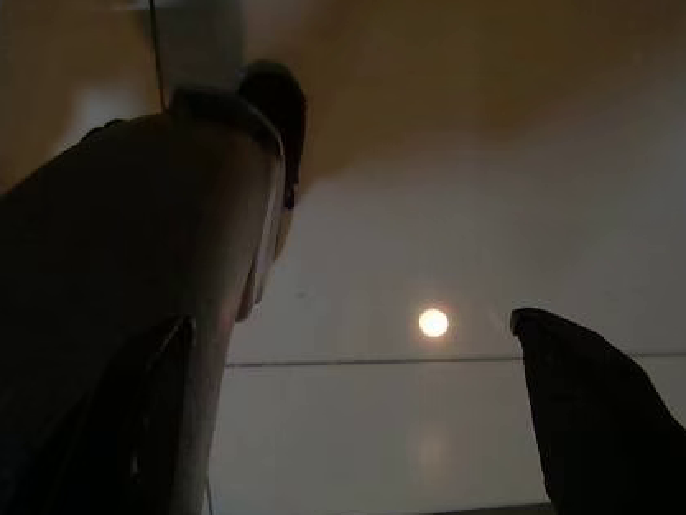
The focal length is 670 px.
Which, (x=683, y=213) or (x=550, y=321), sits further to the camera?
(x=683, y=213)

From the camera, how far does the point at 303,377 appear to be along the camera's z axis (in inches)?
26.40

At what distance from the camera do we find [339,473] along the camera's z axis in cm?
71.0

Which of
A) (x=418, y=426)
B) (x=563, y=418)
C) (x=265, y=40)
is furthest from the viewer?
(x=418, y=426)

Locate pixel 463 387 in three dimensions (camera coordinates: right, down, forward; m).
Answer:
(0.119, 0.130, 0.684)

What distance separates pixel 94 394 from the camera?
83 millimetres

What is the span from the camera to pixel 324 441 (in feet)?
2.286

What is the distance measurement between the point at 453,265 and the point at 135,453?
57.0cm

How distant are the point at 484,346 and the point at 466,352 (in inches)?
0.74

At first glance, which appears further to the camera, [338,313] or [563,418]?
[338,313]

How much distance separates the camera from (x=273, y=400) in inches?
26.69

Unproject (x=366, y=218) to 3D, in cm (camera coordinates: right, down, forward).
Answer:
(2.0, -3.7, 61.3)

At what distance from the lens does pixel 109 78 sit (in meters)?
0.554

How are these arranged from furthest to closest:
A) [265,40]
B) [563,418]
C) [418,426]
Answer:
[418,426], [265,40], [563,418]

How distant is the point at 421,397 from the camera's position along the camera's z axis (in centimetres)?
68.5

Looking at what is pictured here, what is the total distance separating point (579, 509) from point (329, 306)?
1.817 feet

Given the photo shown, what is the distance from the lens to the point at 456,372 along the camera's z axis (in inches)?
26.68

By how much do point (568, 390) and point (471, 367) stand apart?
59.6cm

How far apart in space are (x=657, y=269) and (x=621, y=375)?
0.618 meters

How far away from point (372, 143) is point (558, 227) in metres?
0.192

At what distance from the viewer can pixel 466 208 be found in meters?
0.616

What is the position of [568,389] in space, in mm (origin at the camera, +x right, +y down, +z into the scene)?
(31, 18, 96)

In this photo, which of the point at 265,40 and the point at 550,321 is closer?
the point at 550,321
